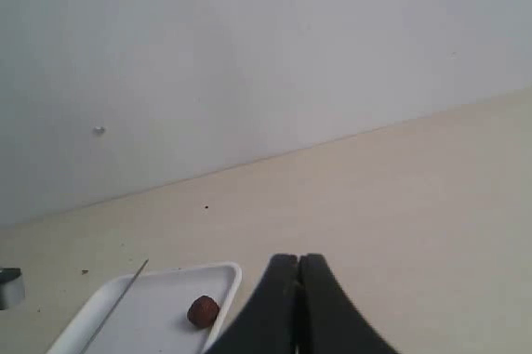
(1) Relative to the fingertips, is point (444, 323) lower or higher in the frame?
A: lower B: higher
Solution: A
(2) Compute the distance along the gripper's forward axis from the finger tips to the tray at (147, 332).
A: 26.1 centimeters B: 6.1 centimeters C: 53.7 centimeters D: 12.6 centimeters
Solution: A
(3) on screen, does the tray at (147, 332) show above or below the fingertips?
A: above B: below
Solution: B
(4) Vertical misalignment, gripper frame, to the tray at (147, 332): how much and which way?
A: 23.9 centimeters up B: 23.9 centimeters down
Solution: B
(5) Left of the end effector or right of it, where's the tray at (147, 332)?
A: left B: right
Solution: A
